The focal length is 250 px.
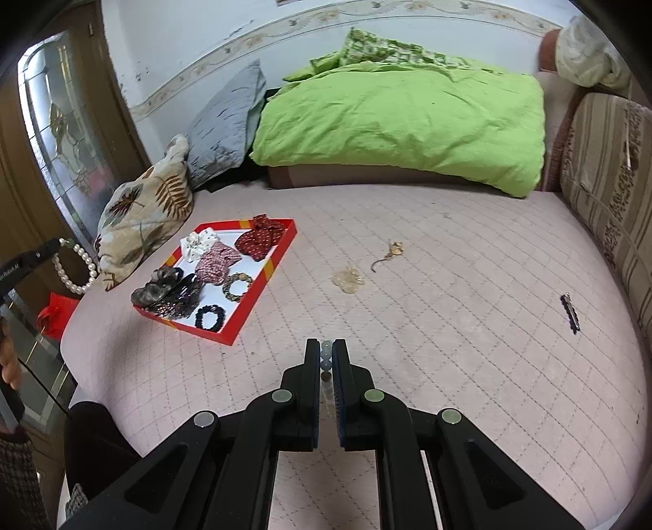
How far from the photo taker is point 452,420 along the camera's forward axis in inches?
2.38

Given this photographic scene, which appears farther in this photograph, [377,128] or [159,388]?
[377,128]

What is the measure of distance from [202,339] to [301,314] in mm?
155

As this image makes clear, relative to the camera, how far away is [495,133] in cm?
34.6

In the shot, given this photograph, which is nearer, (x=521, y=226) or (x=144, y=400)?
(x=144, y=400)

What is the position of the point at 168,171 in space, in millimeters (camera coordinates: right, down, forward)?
(-464, -337, 606)

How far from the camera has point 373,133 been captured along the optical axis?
1.480 feet

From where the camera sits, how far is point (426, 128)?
15.82 inches

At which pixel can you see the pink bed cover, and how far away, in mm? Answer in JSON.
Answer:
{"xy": [469, 326], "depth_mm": 260}

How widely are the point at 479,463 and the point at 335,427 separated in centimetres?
19.7

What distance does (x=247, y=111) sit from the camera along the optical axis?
1.904ft

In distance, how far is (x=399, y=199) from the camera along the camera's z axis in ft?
1.63

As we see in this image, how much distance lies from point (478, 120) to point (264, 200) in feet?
1.87

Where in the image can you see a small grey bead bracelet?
(326, 355)

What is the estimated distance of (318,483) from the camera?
17.8 cm

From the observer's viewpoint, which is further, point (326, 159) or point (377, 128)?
point (326, 159)

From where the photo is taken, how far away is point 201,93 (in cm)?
79.2

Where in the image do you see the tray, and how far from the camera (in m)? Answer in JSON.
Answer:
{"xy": [247, 301], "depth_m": 0.349}

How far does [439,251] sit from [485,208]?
0.19 metres

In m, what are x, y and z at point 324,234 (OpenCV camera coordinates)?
(0.005, -0.088, 0.459)
